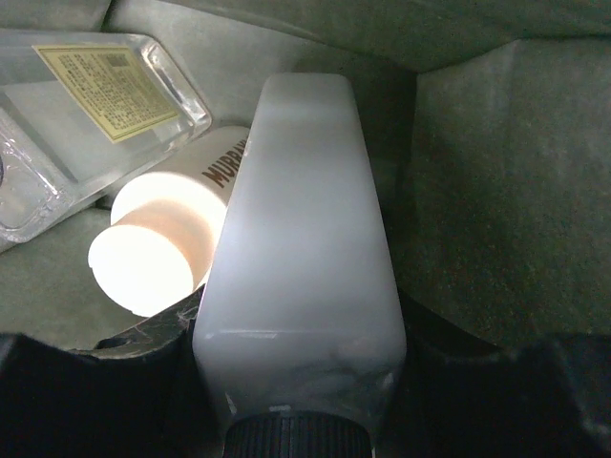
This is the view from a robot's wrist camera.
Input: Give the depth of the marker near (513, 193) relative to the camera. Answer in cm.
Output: can't see any marker
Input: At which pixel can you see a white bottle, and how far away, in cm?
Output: (301, 239), 9.2 cm
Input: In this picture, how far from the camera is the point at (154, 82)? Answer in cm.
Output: 22.8 cm
